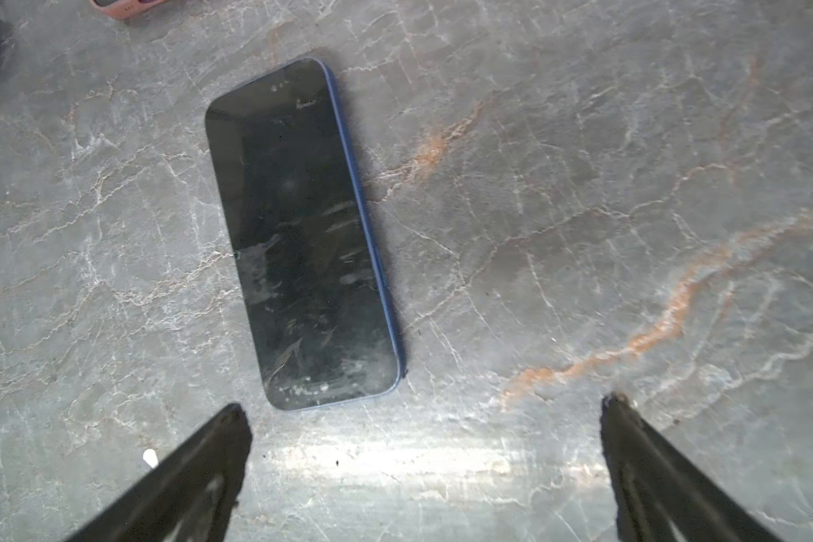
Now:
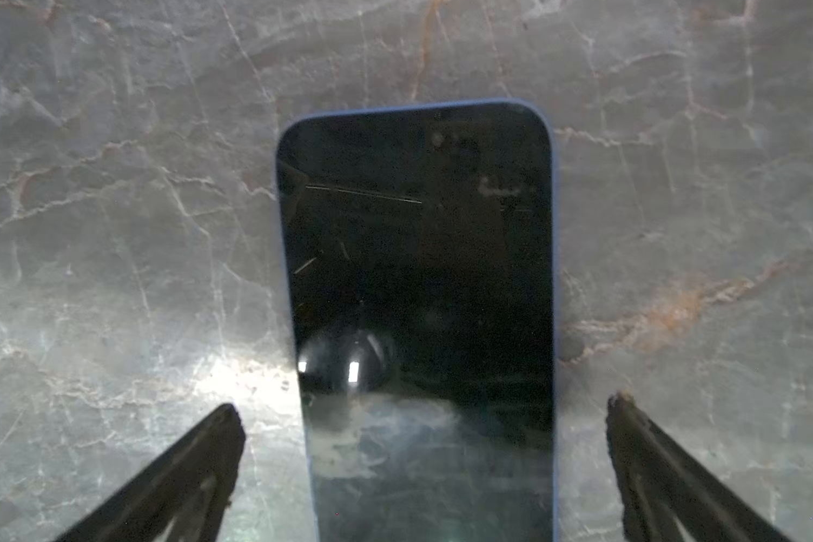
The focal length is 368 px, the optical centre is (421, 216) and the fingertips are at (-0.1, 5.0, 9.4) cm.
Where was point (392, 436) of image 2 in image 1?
[283, 266]
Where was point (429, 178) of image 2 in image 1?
[274, 109]
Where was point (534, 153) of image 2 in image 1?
[318, 79]
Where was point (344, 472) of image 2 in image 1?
[262, 298]
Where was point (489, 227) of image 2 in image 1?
[305, 124]
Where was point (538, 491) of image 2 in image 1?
[369, 277]
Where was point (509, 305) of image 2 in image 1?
[325, 165]
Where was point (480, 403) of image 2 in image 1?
[325, 228]
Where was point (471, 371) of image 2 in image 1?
[315, 210]
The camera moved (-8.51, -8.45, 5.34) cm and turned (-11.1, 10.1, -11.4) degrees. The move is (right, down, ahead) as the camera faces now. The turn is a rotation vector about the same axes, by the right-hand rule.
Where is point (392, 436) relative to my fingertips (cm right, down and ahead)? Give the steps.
Same point in image 1: (283, 266)
Lens distortion: small
With the camera's turn undone = (283, 266) rotated by (11.1, -10.1, 11.4) degrees = (202, 158)
Parallax in y = 158 - 436 = -278 px
Pixels from centre = 158 - 216 = -58 px
Depth = (focal length * move down - pixels from centre * move ahead) / parallax = (368 * (-8.45) - (-58) * 5.34) / (-278) = (-3109.6 - (-309.72)) / (-278) = -2799.88 / (-278) = 10.1 cm
Right of the camera: about -0.8 cm
Down from the camera: about 5.7 cm
From the fingertips = (right, down, depth) - fingertips = (-0.8, 5.7, 10.1) - (-0.1, 5.0, 9.4) = (-0.7, 0.7, 0.7) cm
Between the fingers? yes
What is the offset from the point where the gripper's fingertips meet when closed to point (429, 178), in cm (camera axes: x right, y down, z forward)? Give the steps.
Same point in image 1: (274, 109)
Lens distortion: small
With the camera's turn undone = (274, 109) rotated by (11.1, -10.1, 11.4) degrees = (211, -29)
Parallax in x = 211 - 429 = -218 px
Pixels from centre = 211 - 421 = -210 px
Depth = (focal length * move right - pixels from centre * move ahead) / parallax = (368 * (-8.51) - (-210) * 5.34) / (-218) = (-3131.68 - (-1121.4)) / (-218) = -2010.28 / (-218) = 9.2 cm
Right of the camera = (x - centre x) * depth / focal length = (429 - 421) * 9.2 / 368 = 0.2 cm
Down from the camera = (y - centre y) * depth / focal length = (178 - 216) * 9.2 / 368 = -0.9 cm
From the fingertips = (right, down, depth) - fingertips = (0.2, -0.9, 9.2) - (-0.1, 5.0, 9.4) = (0.3, -5.9, -0.2) cm
Between the fingers? no
